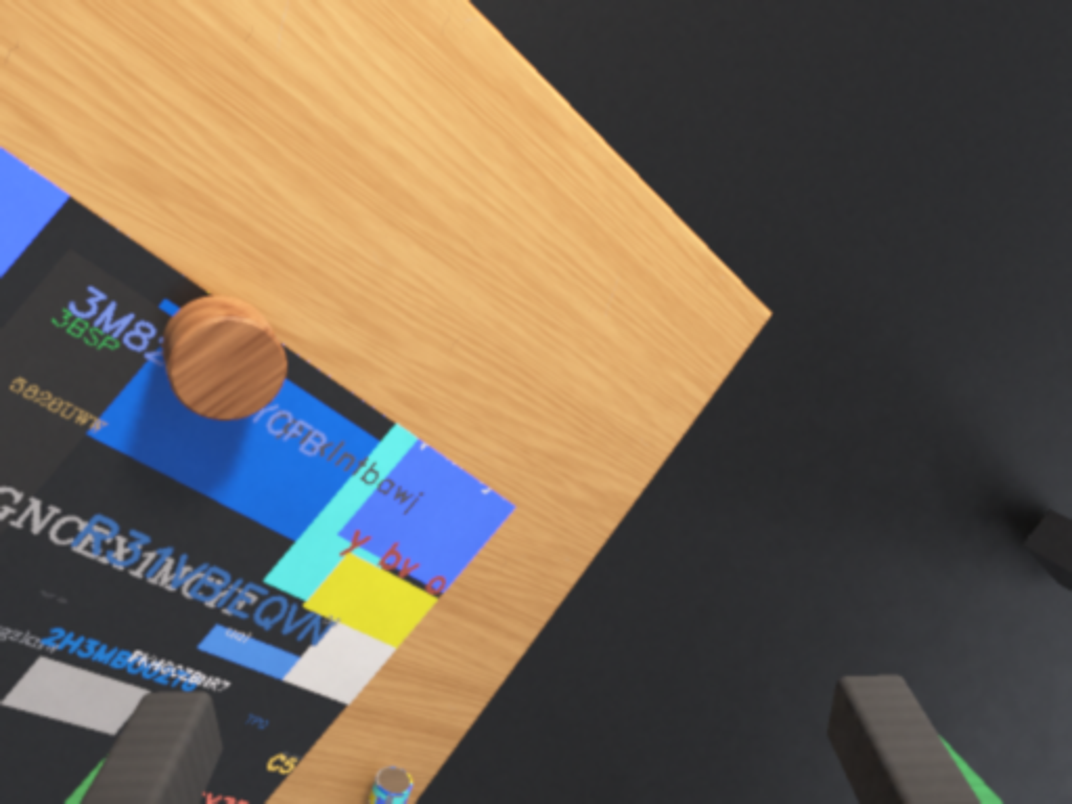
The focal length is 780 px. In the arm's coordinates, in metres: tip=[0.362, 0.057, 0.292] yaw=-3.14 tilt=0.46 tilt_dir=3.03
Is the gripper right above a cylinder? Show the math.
Cylinder: pixel (222, 359)
Spot straight below the gripper: (222, 240)
Gap right in the picture ~ -0.010 m
Gap up in the picture ~ -0.036 m
Picture right, in the arm's axes = (cos(yaw), sin(yaw)) = (cos(-3.14), sin(-3.14)) = (-1.000, -0.002)
Picture up, in the arm's axes = (-sin(yaw), cos(yaw)) = (0.002, -1.000)
Move = gap right * picture right + gap up * picture up = -0.010 * (-1.000, -0.002) + (-0.036) * (0.002, -1.000) = (0.010, 0.036) m
Target = tip + move = (0.362, 0.057) + (0.010, 0.036) = (0.372, 0.093) m
Distance to move = sqrt(0.010**2 + 0.036**2) = 0.037 m
Lined up (within 0.02 m)? 0.037 >= 0.02, so no
